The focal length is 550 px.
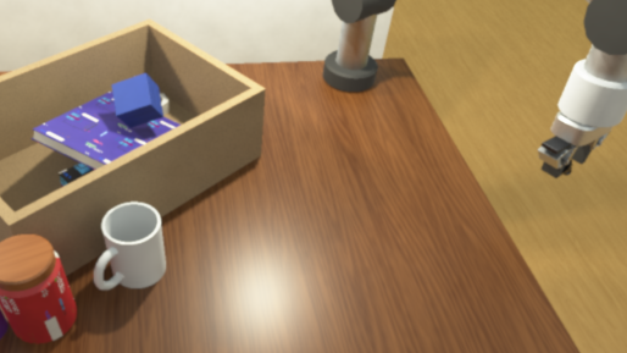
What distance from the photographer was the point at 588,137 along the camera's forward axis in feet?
2.297

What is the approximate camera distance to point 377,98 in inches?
39.42

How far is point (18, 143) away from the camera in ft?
2.570

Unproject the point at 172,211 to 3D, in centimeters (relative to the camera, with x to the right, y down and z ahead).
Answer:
(-19.5, 4.9, 74.1)

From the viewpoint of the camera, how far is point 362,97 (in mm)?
999

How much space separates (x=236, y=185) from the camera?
2.610 ft

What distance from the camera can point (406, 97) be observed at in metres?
1.014

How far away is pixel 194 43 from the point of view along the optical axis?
1130 mm

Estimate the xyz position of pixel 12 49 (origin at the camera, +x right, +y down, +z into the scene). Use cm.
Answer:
(-58.8, -24.8, 104.8)

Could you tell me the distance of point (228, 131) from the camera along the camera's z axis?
754mm

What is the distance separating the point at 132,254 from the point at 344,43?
549mm

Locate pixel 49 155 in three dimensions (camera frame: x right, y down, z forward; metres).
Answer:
(-0.394, -0.032, 0.791)

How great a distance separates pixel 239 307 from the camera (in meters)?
0.640
